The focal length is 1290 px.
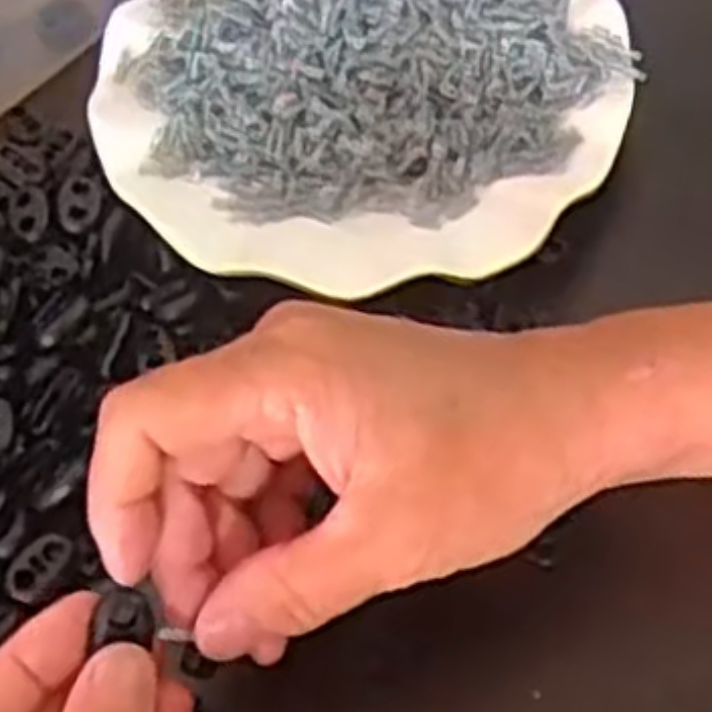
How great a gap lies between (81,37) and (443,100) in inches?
6.11

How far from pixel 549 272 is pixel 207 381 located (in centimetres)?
15.6

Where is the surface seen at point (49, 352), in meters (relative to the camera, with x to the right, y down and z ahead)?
(-0.093, -0.001, 0.398)

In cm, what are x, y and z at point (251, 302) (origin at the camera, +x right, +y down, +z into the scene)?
(-3.3, -1.7, 41.5)

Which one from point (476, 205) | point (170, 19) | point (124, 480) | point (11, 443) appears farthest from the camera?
point (170, 19)

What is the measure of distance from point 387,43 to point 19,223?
0.14 metres

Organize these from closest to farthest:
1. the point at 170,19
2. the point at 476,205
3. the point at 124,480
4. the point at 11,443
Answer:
the point at 124,480 < the point at 11,443 < the point at 476,205 < the point at 170,19

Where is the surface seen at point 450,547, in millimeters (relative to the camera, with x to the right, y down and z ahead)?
(22, 45, 308)

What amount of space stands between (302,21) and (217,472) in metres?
0.20

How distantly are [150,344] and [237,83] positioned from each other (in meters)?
0.10

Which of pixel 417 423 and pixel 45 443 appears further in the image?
pixel 45 443

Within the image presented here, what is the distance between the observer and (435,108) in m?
0.44

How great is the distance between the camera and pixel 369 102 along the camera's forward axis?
0.45 meters

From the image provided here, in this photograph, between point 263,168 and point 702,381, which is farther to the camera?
point 263,168

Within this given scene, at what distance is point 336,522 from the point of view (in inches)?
12.16

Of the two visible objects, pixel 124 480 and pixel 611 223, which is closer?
pixel 124 480

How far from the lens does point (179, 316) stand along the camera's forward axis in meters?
0.41

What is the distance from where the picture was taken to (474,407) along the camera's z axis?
30.9 centimetres

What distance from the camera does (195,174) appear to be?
1.438 feet

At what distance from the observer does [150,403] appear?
11.75 inches

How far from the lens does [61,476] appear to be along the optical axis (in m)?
0.38

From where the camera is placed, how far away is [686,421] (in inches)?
12.45

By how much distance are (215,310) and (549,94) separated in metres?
0.14
